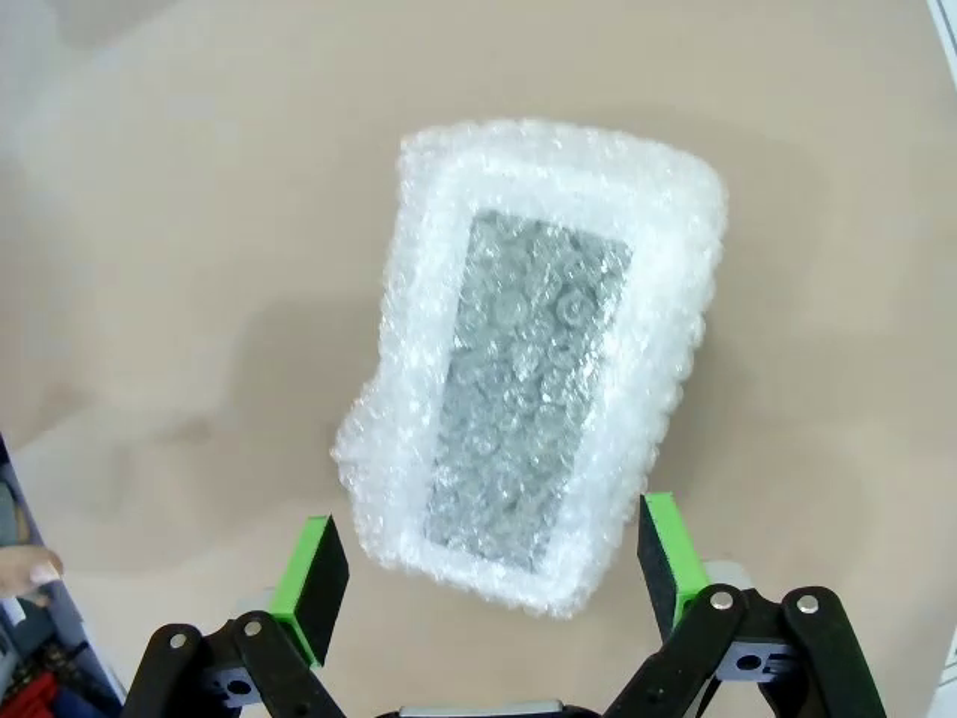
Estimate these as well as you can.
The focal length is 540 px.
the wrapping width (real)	8.7 centimeters
